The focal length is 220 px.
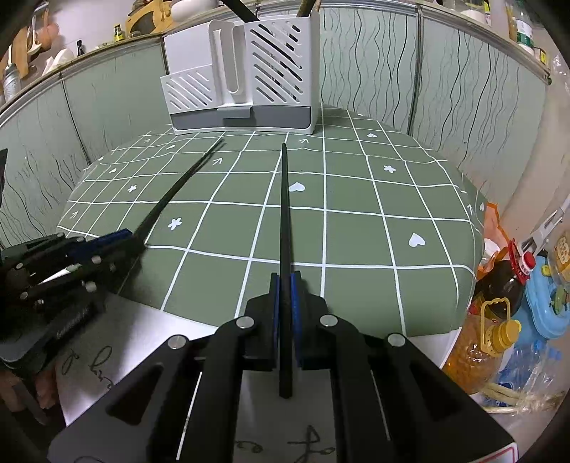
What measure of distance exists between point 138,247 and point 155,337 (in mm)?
77

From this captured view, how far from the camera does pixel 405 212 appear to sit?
16.5cm

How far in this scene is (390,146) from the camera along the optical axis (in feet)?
0.840

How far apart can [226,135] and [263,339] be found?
0.288 meters

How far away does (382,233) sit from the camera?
0.151 metres

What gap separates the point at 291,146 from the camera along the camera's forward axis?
9.76 inches

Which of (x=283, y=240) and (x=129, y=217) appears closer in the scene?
(x=283, y=240)

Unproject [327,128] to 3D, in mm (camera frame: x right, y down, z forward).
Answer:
(67, -146, 295)

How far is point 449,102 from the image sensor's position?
36.4cm

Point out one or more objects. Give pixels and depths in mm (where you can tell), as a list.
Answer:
- green checked tablecloth (356, 232): 153 mm
- holder (242, 71): 230 mm
- oil jug (492, 321)

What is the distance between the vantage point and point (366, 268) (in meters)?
0.131

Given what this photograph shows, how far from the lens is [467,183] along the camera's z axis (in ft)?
0.652

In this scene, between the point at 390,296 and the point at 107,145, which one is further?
the point at 107,145

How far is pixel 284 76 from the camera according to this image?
0.224 meters

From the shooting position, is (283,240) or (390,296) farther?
(283,240)

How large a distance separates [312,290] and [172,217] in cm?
13.2

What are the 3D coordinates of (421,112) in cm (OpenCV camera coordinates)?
(35.9, -29.9, 42.5)

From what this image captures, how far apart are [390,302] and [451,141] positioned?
577mm
